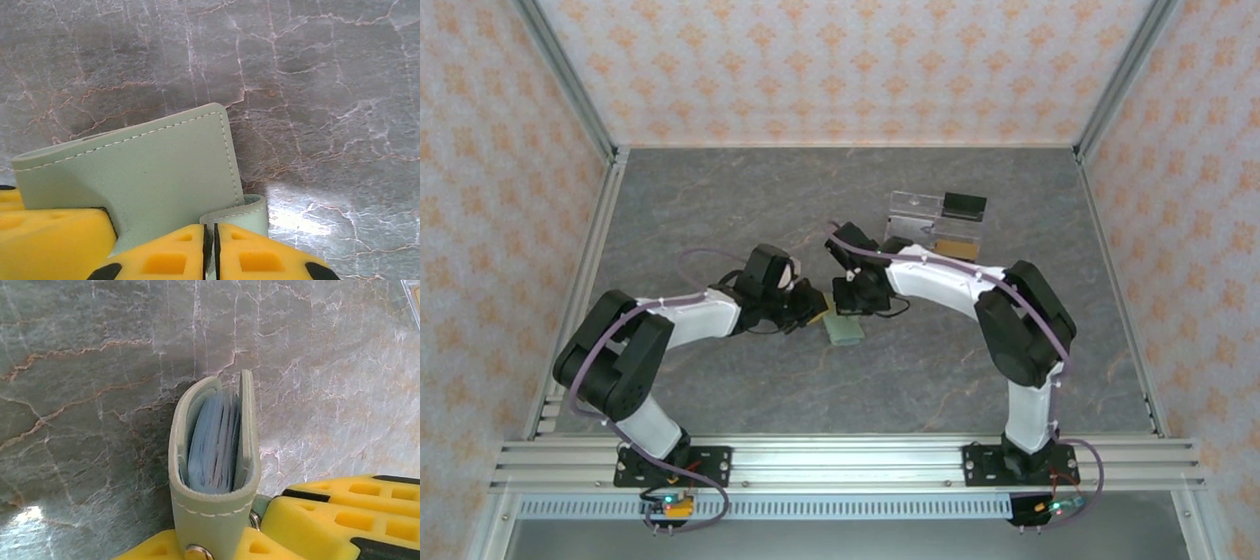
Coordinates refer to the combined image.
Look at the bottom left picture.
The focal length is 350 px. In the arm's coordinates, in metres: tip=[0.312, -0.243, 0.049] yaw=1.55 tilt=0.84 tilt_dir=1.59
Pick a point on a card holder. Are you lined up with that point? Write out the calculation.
Card holder: pixel (180, 447)
Where the gripper would land if lowered vertically: (123, 496)
Gap right in the image ≈ 0.000 m
Gap up in the image ≈ 0.028 m
Image right, in the arm's axes = (cos(yaw), sin(yaw)) = (cos(1.55), sin(1.55)) = (0.021, 1.000)
Image up, in the arm's axes = (-sin(yaw), cos(yaw)) = (-1.000, 0.021)
Move = gap right × image right + gap up × image up = 0.000 × (0.021, 1.000) + 0.028 × (-1.000, 0.021) = (-0.028, 0.001) m
Goal = tip + move = (0.312, -0.243) + (-0.028, 0.001) = (0.284, -0.242) m
Distance to move = √((-0.028)² + 0.001²) = 0.028 m
Lined up (within 0.02 m)? 0.028 ≥ 0.02, so no
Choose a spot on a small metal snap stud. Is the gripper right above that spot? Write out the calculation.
Small metal snap stud: pixel (199, 557)
Where the gripper would land if lowered vertically: (123, 496)
Gap right in the image ≈ -0.014 m, ignoring height (the point only appears right of the landing spot because of the viewpoint)
Gap up in the image ≈ 0.018 m, ignoring height (the point only appears below the landing spot because of the viewpoint)
Image right, in the arm's axes = (cos(yaw), sin(yaw)) = (cos(1.55), sin(1.55)) = (0.021, 1.000)
Image up, in the arm's axes = (-sin(yaw), cos(yaw)) = (-1.000, 0.021)
Move = gap right × image right + gap up × image up = -0.014 × (0.021, 1.000) + 0.018 × (-1.000, 0.021) = (-0.018, -0.014) m
Goal = tip + move = (0.312, -0.243) + (-0.018, -0.014) = (0.294, -0.257) m
Distance to move = √((-0.018)² + (-0.014)²) = 0.023 m
Lined up (within 0.02 m)? 0.023 ≥ 0.02, so no
